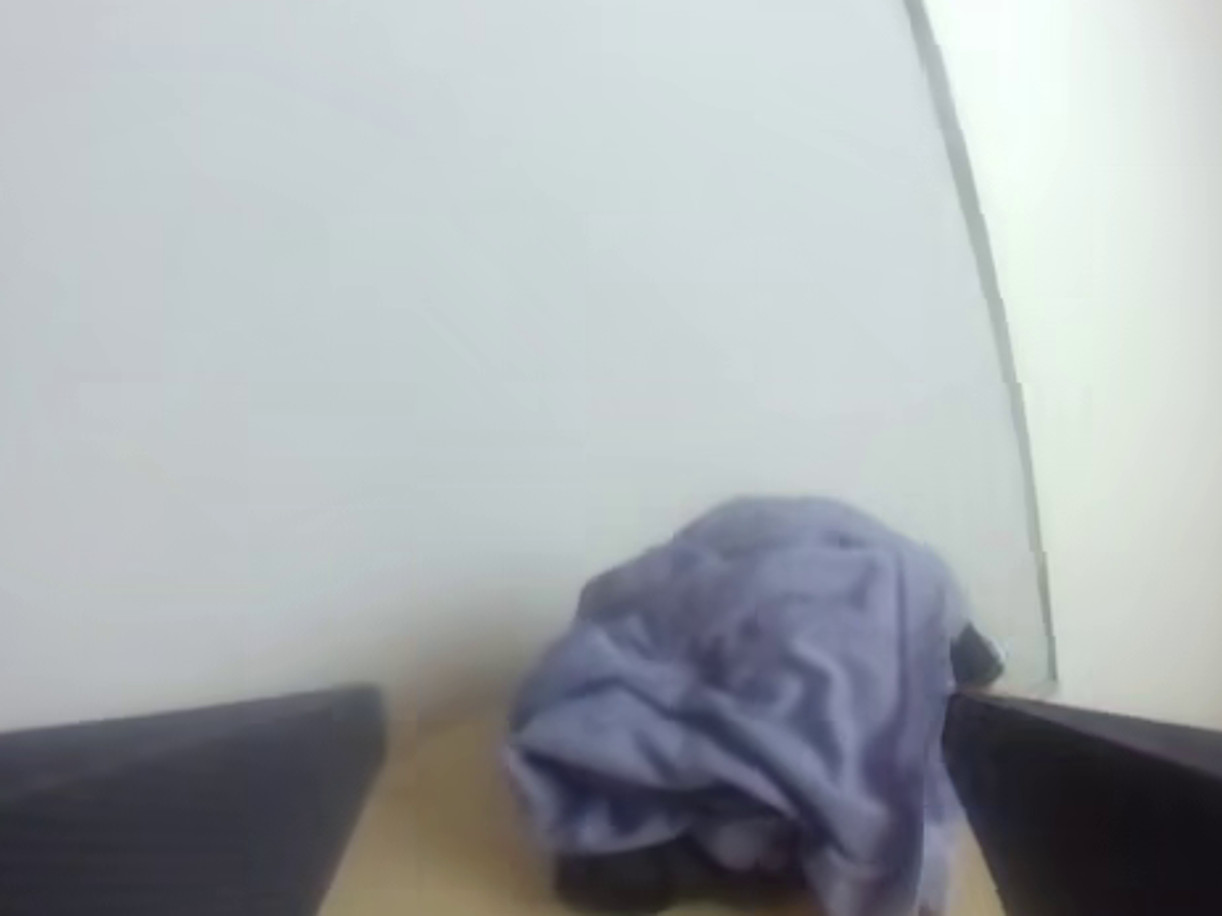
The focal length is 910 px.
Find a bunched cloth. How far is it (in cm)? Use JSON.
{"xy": [764, 698], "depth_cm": 37.7}
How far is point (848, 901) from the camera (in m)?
0.329
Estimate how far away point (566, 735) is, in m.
0.380
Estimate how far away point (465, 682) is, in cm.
70.7
